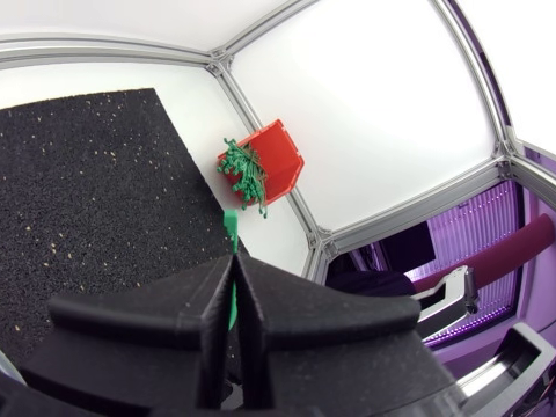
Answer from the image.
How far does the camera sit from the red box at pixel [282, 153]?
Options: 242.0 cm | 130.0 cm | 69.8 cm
69.8 cm

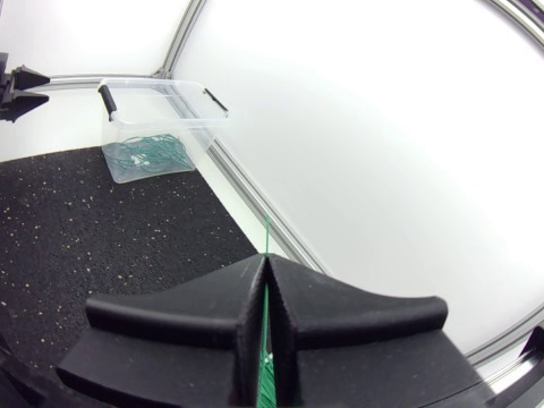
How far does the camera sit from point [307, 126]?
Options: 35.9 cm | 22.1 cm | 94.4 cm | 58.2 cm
58.2 cm

